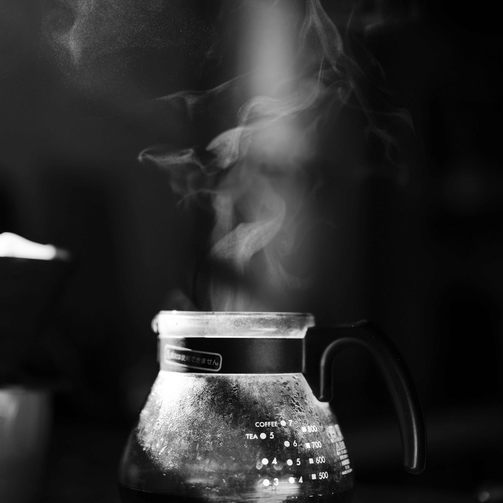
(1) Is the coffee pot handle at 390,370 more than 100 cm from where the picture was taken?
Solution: No.
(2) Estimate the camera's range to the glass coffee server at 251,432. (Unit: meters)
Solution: 0.728 m.
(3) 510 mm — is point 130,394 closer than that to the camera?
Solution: No.
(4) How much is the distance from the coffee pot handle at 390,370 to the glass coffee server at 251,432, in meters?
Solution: 0.094 m.
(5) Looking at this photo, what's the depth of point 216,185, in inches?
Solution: 41.2 in.
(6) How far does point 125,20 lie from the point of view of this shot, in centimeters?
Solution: 97.1 cm.
